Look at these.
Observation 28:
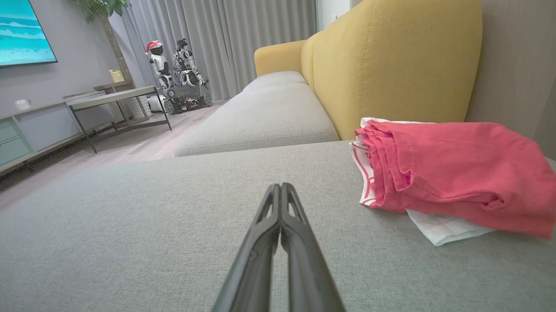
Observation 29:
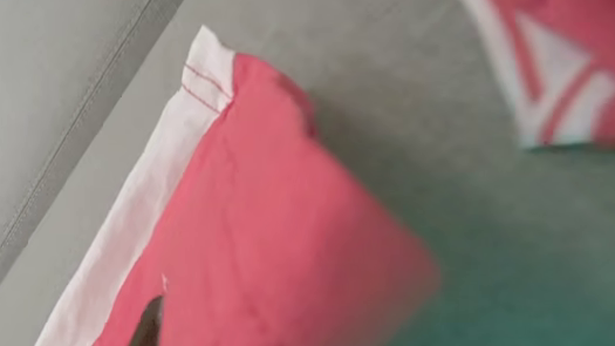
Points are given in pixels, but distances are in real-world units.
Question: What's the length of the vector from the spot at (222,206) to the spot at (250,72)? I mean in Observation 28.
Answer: 374.7 cm

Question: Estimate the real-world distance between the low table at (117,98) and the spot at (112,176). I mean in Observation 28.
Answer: 194.3 cm

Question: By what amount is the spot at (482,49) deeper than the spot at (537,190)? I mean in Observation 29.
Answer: 2.4 cm

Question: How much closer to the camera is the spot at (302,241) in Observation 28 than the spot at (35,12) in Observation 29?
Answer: 55.9 cm

